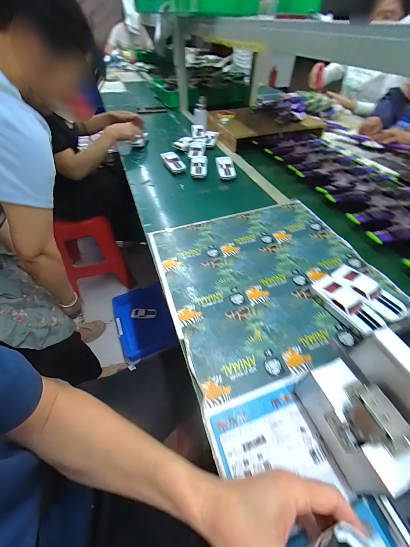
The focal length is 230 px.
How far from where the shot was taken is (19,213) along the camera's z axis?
0.48 metres

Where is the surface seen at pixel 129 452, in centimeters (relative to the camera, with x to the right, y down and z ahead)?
(-8.6, 20.3, 26.1)

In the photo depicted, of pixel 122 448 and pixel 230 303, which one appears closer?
pixel 122 448

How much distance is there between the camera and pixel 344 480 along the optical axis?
280 millimetres

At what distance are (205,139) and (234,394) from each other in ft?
3.26

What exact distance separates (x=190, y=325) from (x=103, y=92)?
6.915 feet

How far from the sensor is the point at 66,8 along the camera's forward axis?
0.50 metres

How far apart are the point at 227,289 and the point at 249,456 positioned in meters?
0.27

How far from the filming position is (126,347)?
1.13 metres

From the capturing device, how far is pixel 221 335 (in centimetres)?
41.2

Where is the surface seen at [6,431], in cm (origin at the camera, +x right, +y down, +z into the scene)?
(-22.7, 18.0, 26.2)

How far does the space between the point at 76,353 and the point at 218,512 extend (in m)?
0.85

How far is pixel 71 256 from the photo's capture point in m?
1.61

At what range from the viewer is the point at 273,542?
189 millimetres

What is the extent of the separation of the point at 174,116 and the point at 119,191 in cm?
55.6

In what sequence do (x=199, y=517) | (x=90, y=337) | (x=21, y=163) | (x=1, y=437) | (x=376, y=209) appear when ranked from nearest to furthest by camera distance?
(x=199, y=517), (x=1, y=437), (x=21, y=163), (x=376, y=209), (x=90, y=337)

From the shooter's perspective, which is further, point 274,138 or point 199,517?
point 274,138

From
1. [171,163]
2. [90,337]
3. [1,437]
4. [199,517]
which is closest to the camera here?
[199,517]

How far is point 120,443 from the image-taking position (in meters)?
0.27

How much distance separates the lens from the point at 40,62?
0.62 metres

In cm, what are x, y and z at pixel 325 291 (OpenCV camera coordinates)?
(22.8, 3.4, 43.4)

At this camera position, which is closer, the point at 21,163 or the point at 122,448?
the point at 122,448

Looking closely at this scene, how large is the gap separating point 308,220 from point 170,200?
1.431ft
